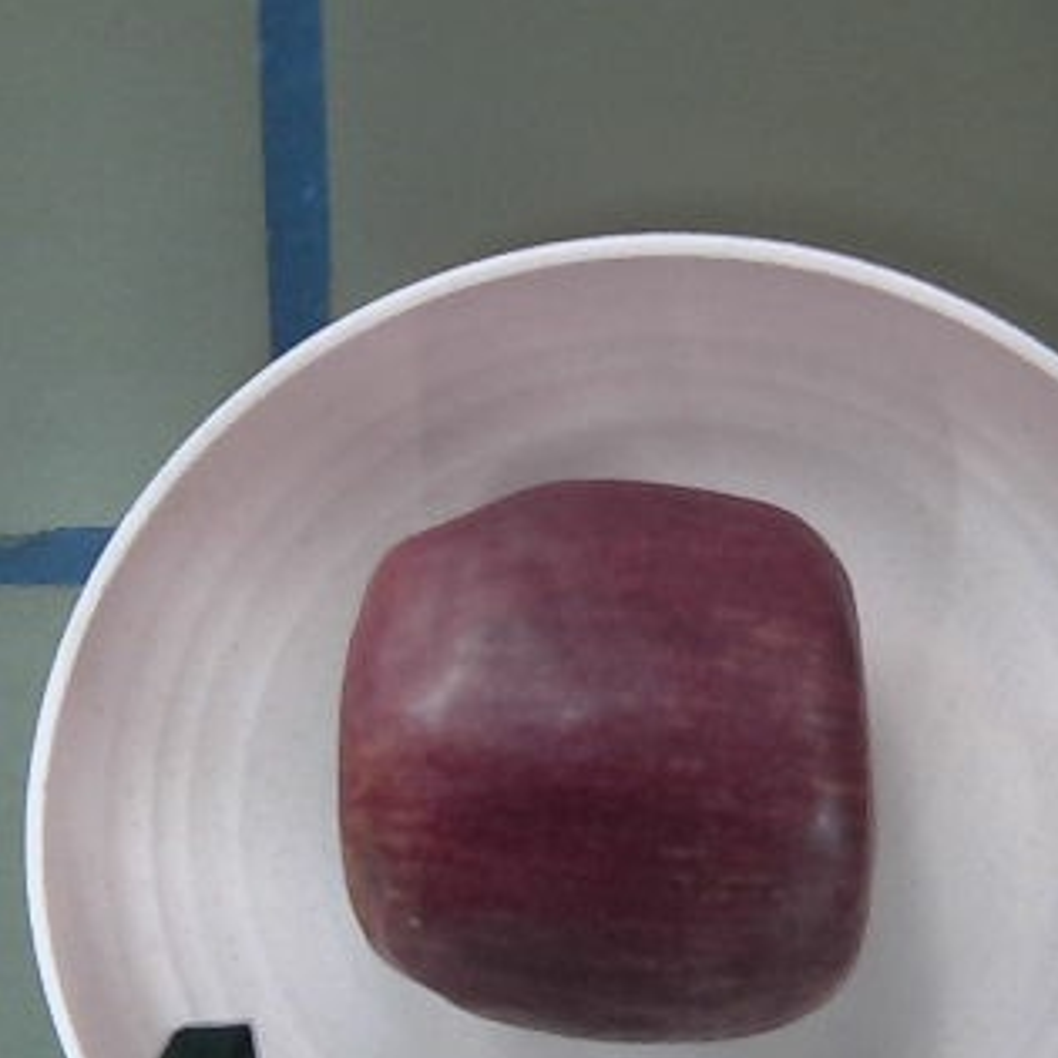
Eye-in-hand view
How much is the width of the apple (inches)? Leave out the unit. 2.5
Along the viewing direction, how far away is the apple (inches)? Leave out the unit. 7.1
